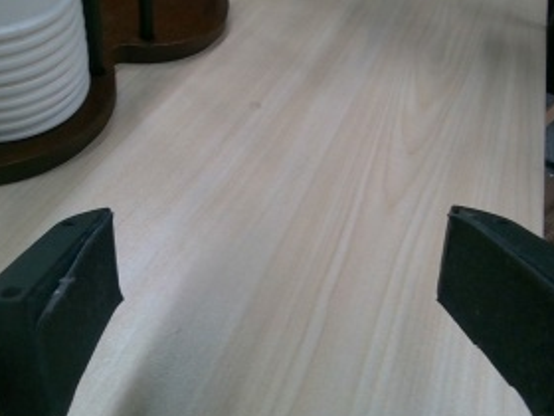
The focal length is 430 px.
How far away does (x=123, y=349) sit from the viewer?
0.440ft

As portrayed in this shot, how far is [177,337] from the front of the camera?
5.55 inches

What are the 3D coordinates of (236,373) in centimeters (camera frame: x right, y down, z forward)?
(-1.3, 5.4, 13.9)

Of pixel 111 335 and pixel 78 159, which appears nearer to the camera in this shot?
pixel 111 335

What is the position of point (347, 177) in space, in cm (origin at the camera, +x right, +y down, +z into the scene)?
(3.2, -1.4, 20.4)

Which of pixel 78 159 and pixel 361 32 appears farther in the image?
pixel 361 32

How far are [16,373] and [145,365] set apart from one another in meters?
0.076

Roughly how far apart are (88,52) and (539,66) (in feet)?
0.970

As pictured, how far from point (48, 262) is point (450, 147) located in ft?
0.701

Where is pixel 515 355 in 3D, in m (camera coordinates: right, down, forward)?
(0.040, 0.025, 0.077)

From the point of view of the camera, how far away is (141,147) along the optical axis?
18.4cm

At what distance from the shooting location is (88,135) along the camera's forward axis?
17.3 cm

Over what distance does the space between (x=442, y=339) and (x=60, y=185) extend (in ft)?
0.519

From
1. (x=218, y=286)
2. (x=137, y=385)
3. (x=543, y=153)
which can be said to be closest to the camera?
(x=137, y=385)

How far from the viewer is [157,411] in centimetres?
12.7

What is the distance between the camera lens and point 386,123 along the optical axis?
0.769 ft

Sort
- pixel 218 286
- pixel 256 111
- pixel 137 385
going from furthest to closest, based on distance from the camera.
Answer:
pixel 256 111
pixel 218 286
pixel 137 385

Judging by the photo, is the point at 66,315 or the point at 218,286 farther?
the point at 218,286

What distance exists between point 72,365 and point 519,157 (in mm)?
246

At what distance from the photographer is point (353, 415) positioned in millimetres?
142

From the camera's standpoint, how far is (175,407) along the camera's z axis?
0.422 ft

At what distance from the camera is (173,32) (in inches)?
8.68
